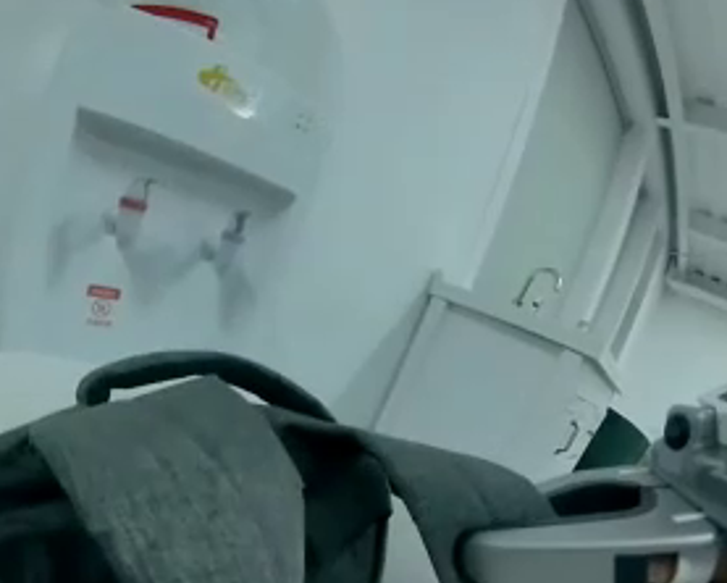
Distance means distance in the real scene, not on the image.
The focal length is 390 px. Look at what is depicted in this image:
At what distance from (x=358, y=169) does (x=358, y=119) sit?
0.110 meters

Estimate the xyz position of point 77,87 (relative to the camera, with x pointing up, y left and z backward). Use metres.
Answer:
(0.193, 0.227, -0.291)

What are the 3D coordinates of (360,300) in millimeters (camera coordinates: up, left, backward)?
(-23, 6, -1058)

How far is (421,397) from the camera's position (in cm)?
118.6

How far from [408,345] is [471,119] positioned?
693 mm

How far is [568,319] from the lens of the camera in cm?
272.8

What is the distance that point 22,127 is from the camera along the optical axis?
477mm

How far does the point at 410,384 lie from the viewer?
121.6 cm

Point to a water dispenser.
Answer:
(187, 158)

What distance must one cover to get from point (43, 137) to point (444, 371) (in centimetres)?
108.2

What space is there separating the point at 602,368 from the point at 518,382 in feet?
0.829

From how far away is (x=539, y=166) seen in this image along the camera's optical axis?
75.67 inches

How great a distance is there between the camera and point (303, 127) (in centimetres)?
45.8

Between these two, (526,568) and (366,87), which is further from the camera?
(366,87)

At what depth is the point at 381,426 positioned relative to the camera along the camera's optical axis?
4.052ft

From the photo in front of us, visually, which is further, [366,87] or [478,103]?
[478,103]

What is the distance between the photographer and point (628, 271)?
349.3 centimetres

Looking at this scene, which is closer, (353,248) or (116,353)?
(116,353)
